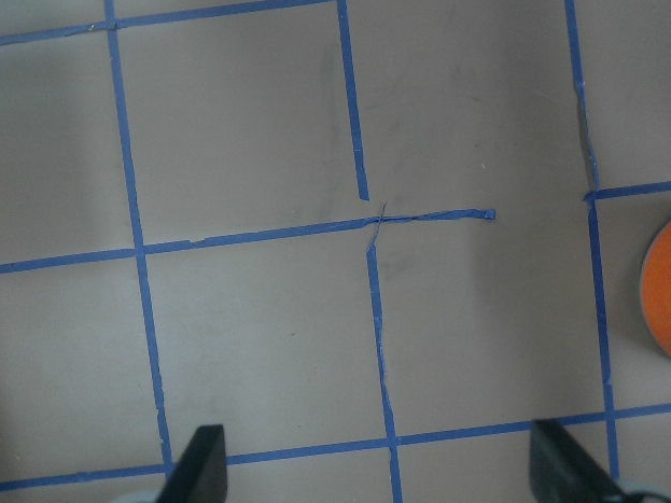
- point (111, 149) camera range: 53 centimeters.
- point (259, 445) ↔ point (463, 438) distance: 22 centimeters.
- lens-to-point (463, 353) distance: 54 centimeters.
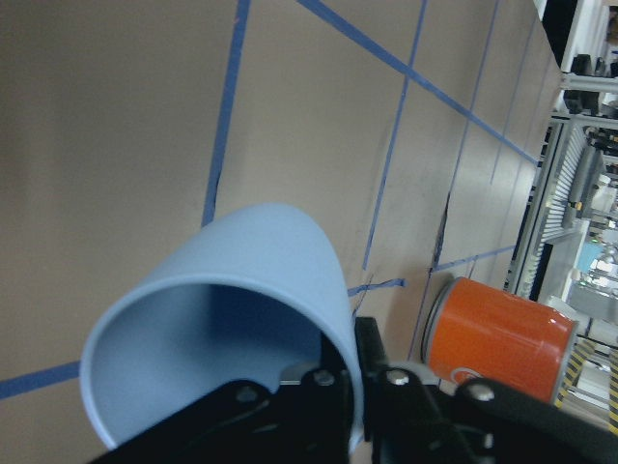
- point (101, 368) camera range: 13 centimeters.
- point (90, 177) ↔ point (101, 368) distance: 12 centimeters.
- lens-to-point (323, 217) distance: 41 centimeters.
